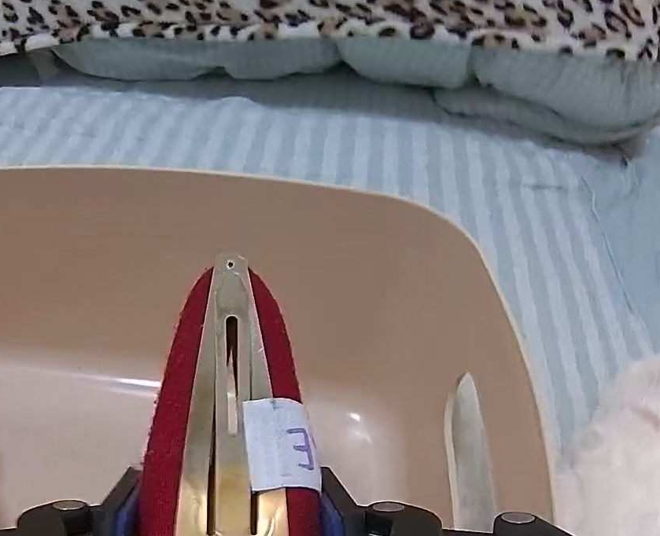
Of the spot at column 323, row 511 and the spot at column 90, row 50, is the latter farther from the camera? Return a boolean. True
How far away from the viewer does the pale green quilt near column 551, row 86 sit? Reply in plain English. The camera is 550 mm from the pale green quilt near column 551, row 86.
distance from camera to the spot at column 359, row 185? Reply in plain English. 458 mm from the camera.
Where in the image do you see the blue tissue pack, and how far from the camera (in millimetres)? I don't see a blue tissue pack.
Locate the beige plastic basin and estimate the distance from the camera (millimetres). column 47, row 236, 244 mm
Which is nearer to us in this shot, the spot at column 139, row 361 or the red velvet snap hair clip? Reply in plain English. The red velvet snap hair clip is the nearer one.
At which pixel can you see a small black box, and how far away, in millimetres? I'd need a view that shows the small black box, and this one doesn't.
